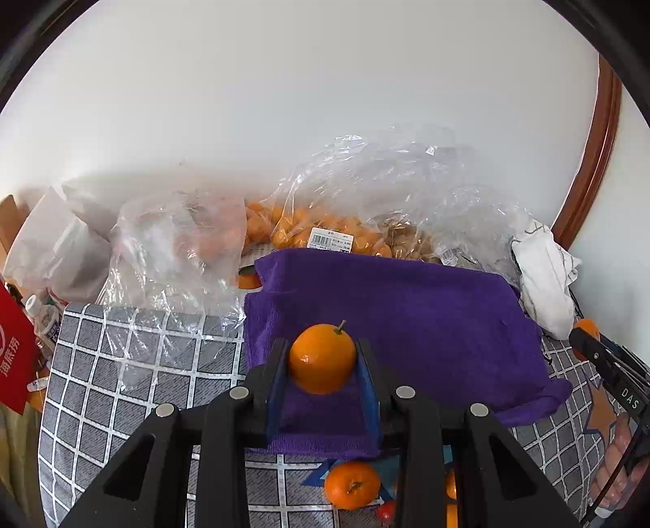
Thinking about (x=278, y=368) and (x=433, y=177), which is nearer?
(x=278, y=368)

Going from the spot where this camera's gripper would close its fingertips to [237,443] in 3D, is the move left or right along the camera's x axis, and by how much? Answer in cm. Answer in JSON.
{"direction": "left", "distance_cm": 2.3}

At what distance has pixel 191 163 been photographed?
1.067 ft

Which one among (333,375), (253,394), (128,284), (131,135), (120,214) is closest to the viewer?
(253,394)

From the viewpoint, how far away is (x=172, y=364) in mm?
203

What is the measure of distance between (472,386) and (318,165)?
0.332 metres

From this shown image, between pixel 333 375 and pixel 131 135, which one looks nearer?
pixel 333 375

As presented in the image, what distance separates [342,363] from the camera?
0.327ft

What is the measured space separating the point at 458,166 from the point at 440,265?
0.604 ft

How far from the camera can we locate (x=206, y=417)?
0.201ft

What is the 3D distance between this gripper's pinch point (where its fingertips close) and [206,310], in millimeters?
157

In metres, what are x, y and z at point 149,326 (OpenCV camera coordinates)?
(-0.182, 0.047, 0.217)

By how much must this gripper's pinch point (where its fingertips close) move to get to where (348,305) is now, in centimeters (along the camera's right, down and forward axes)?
(3.2, -0.8, 15.0)

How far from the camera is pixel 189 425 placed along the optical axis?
0.202ft

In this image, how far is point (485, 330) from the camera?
0.278m

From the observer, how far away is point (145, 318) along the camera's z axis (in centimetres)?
21.9

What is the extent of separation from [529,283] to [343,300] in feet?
1.097

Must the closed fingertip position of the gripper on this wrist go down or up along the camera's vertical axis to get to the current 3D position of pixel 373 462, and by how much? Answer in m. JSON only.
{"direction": "down", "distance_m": 0.118}

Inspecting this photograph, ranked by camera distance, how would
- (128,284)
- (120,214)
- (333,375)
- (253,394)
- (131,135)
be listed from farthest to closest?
1. (131,135)
2. (120,214)
3. (128,284)
4. (333,375)
5. (253,394)

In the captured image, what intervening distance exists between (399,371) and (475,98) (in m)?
0.427

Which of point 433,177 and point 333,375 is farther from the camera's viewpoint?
point 433,177

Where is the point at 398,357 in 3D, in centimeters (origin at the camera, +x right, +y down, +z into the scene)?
(8.0, 7.8, 24.2)

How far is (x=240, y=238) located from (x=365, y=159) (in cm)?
19.5

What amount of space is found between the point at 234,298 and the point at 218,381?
0.260ft

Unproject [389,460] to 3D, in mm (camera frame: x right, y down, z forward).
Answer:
(59, 154, 170)

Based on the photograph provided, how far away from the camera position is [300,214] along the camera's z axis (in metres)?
0.331

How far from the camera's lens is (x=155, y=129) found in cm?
27.2
